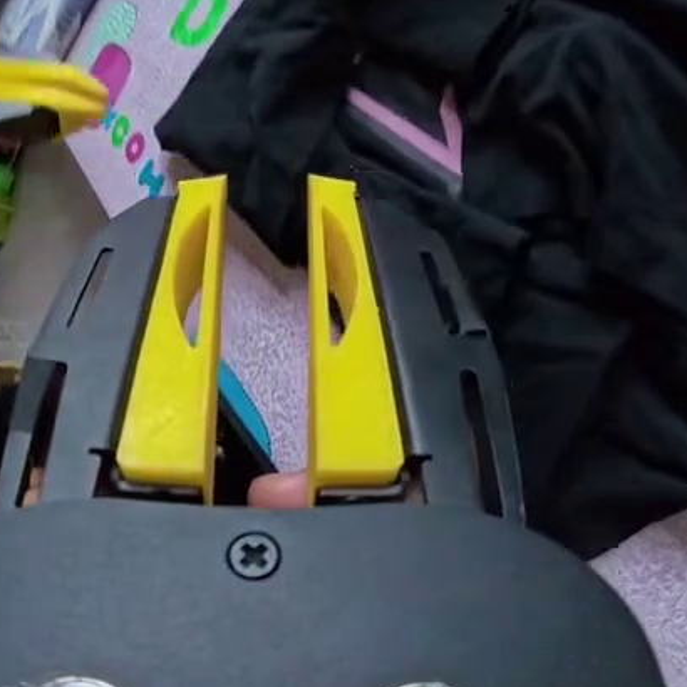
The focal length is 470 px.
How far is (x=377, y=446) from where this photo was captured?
0.073 metres

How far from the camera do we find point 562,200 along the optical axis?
0.237 meters

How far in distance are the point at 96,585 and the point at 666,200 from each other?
10.35 inches

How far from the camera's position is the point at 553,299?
9.57 inches

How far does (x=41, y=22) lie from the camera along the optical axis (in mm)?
588

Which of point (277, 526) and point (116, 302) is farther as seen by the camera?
point (116, 302)

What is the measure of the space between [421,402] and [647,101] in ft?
0.733

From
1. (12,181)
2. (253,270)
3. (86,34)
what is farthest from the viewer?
(12,181)

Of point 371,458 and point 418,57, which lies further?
point 418,57

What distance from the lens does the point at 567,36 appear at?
0.686 feet

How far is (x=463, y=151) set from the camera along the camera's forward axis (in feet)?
0.884

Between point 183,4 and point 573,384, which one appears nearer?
point 573,384

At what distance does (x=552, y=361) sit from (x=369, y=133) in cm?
18.3

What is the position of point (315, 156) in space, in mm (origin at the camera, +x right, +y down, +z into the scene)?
(-17, -123, 298)

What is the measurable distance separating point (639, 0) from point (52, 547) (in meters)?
0.320

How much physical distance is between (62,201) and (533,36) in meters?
2.424

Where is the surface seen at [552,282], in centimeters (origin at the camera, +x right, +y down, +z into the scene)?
(11.1, -2.6, 24.2)

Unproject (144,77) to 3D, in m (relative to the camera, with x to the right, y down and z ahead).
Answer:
(-0.238, -0.313, 0.468)

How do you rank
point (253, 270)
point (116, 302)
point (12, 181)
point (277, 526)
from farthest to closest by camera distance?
point (12, 181) > point (253, 270) > point (116, 302) > point (277, 526)

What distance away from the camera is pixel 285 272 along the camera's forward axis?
0.345 meters

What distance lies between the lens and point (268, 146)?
29.1 centimetres

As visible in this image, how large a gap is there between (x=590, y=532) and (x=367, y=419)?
0.225 m

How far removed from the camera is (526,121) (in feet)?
0.753
